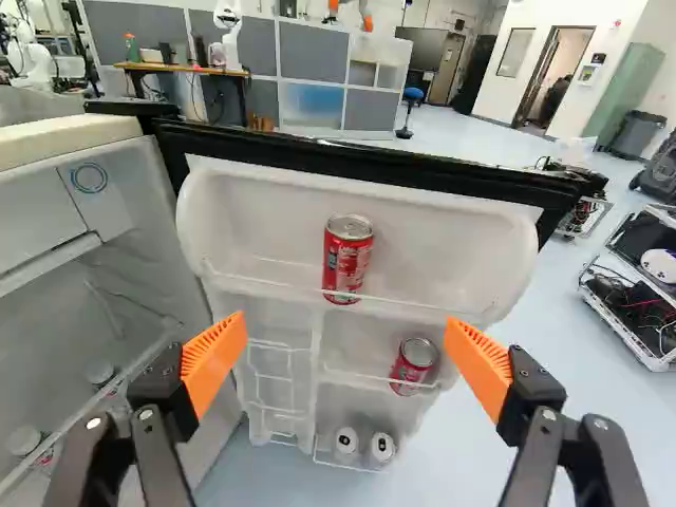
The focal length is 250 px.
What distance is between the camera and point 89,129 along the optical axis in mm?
232

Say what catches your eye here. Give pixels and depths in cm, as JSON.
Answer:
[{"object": "fridge door", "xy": [275, 248], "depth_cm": 34.9}, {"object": "red soda can", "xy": [346, 258], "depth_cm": 27.5}, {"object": "containers", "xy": [101, 373], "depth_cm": 46.9}, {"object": "fridge cabinet", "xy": [131, 274], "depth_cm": 47.7}]

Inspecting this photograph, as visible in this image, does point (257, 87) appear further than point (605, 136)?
No

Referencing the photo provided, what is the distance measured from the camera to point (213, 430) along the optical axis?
560 millimetres

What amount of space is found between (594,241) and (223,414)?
2.693 metres

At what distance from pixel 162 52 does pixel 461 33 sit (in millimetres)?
8442

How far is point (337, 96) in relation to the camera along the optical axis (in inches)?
129.50

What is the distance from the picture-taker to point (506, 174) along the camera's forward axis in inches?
10.27

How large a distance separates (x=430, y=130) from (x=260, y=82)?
332.9 centimetres

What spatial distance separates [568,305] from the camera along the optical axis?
4.413 feet

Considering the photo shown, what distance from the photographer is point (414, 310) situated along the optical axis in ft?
1.023

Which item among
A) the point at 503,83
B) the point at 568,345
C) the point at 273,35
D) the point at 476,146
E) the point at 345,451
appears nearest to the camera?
the point at 345,451

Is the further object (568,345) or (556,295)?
(556,295)

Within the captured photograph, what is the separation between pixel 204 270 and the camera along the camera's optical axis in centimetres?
30.3

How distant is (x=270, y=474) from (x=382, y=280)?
65.7cm

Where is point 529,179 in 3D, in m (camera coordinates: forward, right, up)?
(0.260, 0.188, 0.087)

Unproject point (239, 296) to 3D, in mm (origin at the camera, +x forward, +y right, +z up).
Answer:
(338, -146, -45)

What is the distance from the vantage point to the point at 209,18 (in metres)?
2.386
